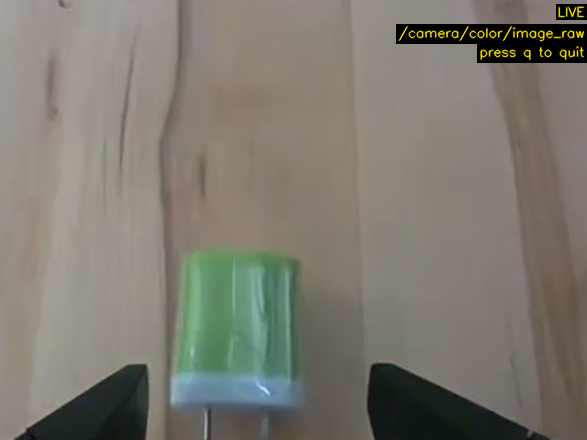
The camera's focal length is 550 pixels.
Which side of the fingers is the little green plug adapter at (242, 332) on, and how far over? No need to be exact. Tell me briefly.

About 4mm to the left.

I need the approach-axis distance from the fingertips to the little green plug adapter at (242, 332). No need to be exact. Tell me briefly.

About 7mm, forward only.

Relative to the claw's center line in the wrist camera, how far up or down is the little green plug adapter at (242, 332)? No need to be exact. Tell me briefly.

Should be 8mm up.

